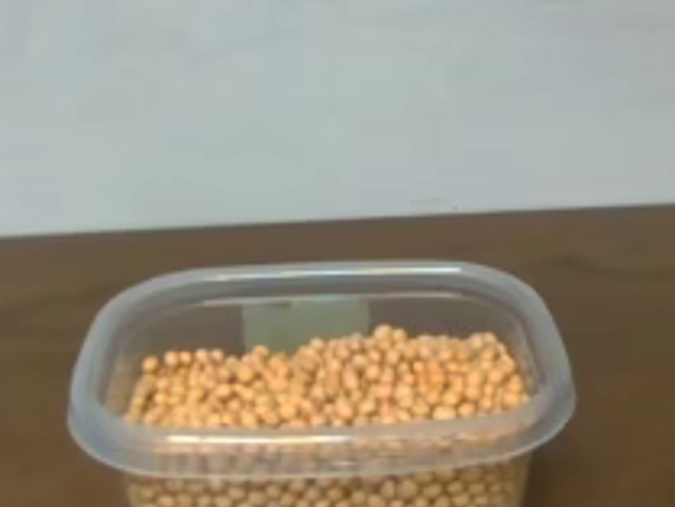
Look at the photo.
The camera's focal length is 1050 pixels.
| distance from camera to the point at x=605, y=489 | 38.2 cm |
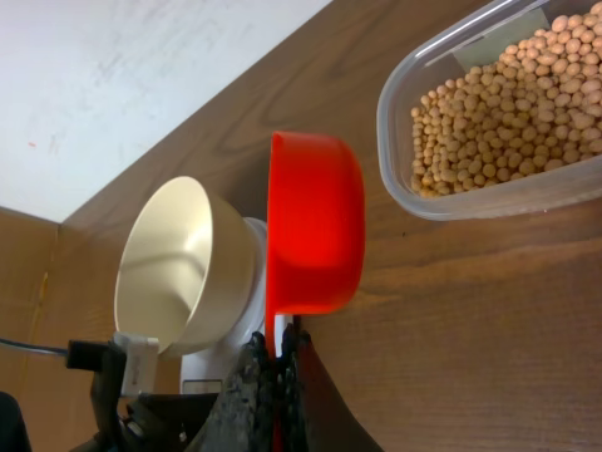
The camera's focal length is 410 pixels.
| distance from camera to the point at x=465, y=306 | 27.0 cm |
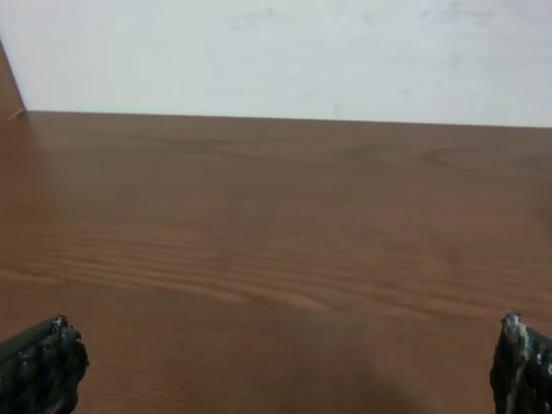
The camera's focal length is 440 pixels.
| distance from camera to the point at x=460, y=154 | 49.5 cm |
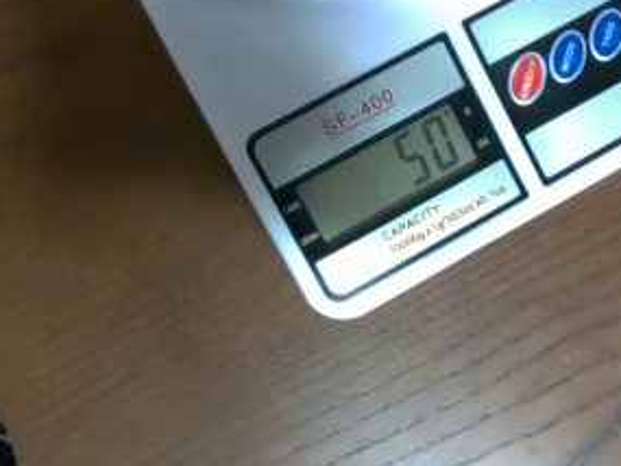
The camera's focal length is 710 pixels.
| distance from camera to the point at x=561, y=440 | 22.0 cm |
